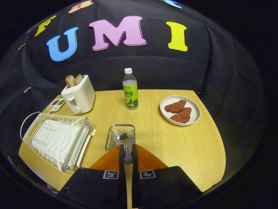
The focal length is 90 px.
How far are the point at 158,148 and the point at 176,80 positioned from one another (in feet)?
1.95

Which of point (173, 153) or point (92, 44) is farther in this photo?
point (92, 44)

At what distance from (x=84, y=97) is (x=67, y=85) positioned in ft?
0.54

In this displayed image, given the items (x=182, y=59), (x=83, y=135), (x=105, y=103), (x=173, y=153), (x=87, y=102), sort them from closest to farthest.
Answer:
1. (x=173, y=153)
2. (x=83, y=135)
3. (x=87, y=102)
4. (x=105, y=103)
5. (x=182, y=59)

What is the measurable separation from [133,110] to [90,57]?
0.50 metres

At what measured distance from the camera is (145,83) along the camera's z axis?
26.90 inches

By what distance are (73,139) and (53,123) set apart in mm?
217

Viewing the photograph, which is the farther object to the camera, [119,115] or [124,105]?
[124,105]

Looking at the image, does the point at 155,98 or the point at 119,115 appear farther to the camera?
the point at 155,98

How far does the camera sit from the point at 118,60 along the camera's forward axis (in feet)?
1.80

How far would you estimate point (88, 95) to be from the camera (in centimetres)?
43.9

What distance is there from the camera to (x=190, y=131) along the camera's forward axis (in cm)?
32.5

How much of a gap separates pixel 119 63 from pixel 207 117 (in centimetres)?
62.9

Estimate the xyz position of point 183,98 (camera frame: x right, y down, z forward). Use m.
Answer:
(0.237, -0.038, 0.466)

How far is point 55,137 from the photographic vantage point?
285mm

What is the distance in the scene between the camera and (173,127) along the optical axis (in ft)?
1.15

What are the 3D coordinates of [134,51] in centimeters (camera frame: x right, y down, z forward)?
(-1.7, -38.9, 51.6)

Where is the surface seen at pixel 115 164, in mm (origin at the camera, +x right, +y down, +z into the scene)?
(-22, 71, 77)

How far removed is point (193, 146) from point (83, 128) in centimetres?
40.2

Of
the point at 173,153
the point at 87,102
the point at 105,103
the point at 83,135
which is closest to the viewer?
the point at 173,153

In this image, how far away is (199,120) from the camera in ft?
1.19

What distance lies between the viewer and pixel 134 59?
0.56m

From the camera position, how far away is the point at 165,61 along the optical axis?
575 mm
